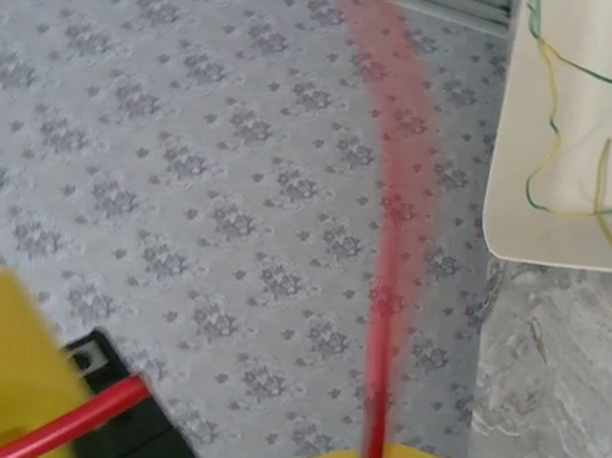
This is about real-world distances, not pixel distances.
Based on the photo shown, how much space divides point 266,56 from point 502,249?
1.284 feet

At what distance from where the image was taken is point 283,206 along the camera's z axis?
686mm

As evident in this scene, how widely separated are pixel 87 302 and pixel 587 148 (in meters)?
0.519

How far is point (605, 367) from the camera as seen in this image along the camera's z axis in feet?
1.392

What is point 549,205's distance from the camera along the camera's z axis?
0.500 m

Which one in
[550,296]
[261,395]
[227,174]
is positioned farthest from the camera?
[227,174]

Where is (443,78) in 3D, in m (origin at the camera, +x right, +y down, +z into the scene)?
(0.183, -0.200, 0.761)

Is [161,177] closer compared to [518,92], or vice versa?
[518,92]

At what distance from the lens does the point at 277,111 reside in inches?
27.80

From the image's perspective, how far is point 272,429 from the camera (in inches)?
24.96

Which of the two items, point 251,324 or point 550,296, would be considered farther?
point 251,324

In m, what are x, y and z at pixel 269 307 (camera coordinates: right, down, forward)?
(-0.041, 0.089, 0.659)

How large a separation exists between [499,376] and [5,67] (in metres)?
0.620

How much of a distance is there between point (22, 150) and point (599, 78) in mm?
582

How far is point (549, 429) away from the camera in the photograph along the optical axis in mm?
476

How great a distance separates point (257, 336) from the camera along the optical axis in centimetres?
65.0

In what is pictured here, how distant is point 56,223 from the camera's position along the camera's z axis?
0.634 meters
